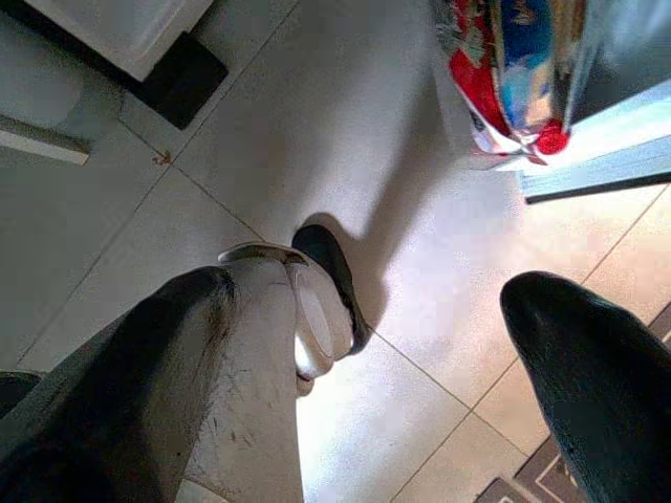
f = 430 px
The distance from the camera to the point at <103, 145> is 62.6 centimetres.
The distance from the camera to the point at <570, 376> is 7.6 centimetres.
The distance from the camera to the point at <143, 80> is 57.4 centimetres.
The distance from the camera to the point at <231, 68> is 60.7 centimetres.
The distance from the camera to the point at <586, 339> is 7.2 centimetres.
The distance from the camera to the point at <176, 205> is 62.8 centimetres.
